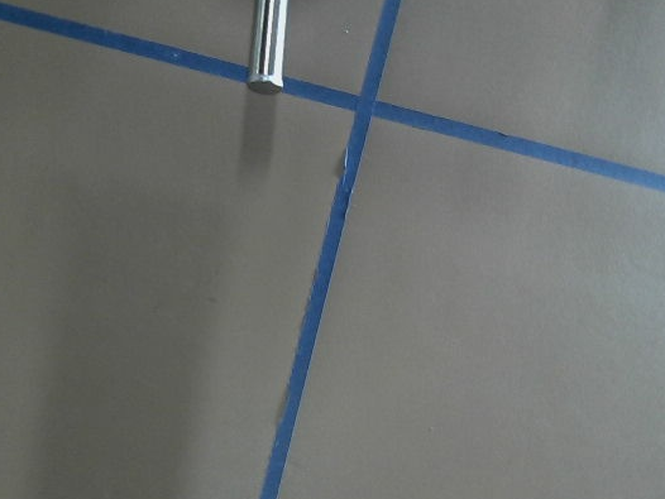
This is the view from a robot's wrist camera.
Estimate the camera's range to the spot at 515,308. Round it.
0.37 meters.
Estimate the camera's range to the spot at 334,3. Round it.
0.36 meters.
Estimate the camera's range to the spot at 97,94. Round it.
0.35 meters.
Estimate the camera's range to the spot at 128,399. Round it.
0.35 meters.
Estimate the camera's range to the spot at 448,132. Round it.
0.37 meters.
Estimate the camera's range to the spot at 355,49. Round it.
0.36 meters.
